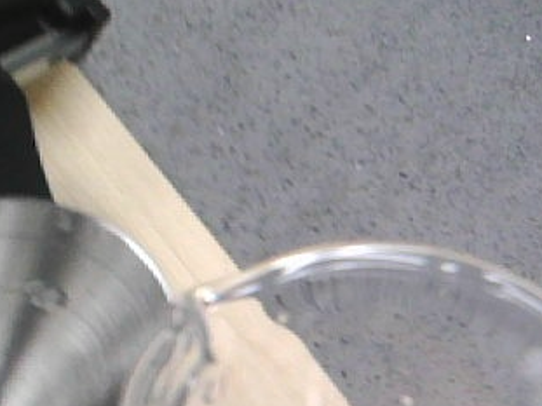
Input: I want to know how far the surface at (178, 204) is from the camera. Give it in inches.
Output: 12.2in
Input: How much depth separates the surface at (314, 365) from the surface at (518, 213) in inches?
Output: 11.6in
Input: Length of the straight line joining the surface at (178, 204) and the surface at (349, 351) in inches?
Output: 6.0in
Input: The surface at (314, 365) and the surface at (464, 384): distance in inches?
Output: 0.9in
Input: So how far away from us is the surface at (426, 305) in this picture in inches?
Output: 3.7in
Input: Compute the depth of the surface at (464, 384) in camera coordinates. Give it in inches.
Output: 4.5in
Input: Estimate how far the surface at (426, 305) lies from the surface at (518, 213) in the physical scene. Give it in inches.
Output: 13.4in
